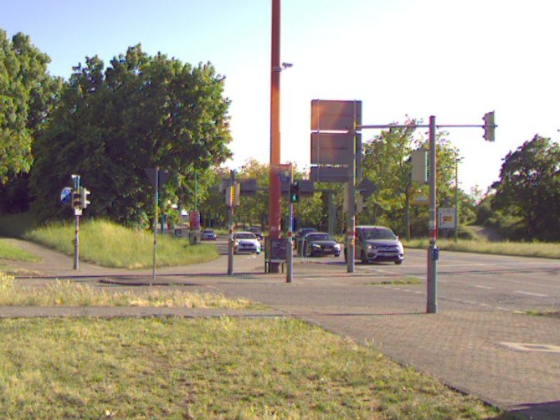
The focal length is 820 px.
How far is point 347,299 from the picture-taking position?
15.1 m

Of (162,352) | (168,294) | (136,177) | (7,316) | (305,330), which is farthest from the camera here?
(136,177)

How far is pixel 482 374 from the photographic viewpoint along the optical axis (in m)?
8.11

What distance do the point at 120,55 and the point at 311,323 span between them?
47.1 meters

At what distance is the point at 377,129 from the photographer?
8054 cm

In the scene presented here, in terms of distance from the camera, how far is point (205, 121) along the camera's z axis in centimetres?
5402

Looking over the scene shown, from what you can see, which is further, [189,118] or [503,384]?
[189,118]

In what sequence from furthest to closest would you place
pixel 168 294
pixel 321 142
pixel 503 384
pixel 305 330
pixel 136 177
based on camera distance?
pixel 136 177 → pixel 321 142 → pixel 168 294 → pixel 305 330 → pixel 503 384

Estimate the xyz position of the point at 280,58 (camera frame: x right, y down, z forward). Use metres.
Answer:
(-0.07, -5.42, 31.39)

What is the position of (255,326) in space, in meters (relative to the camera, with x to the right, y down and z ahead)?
(-0.33, 1.41, 10.58)

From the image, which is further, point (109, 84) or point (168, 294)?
point (109, 84)

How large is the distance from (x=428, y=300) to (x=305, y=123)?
18170mm

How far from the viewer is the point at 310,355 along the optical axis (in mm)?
8485

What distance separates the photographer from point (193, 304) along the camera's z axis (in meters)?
12.4

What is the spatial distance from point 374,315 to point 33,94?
60824mm

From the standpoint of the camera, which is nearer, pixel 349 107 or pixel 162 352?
pixel 162 352

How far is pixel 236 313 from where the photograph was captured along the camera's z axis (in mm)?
11704

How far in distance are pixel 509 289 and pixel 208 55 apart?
3975cm

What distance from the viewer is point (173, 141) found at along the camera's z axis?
5307cm

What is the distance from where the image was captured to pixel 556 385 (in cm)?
784

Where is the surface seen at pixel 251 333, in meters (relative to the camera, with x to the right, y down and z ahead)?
(-0.36, 1.41, 9.97)

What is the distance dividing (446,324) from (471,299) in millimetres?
5176

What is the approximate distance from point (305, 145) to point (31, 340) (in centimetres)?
2555
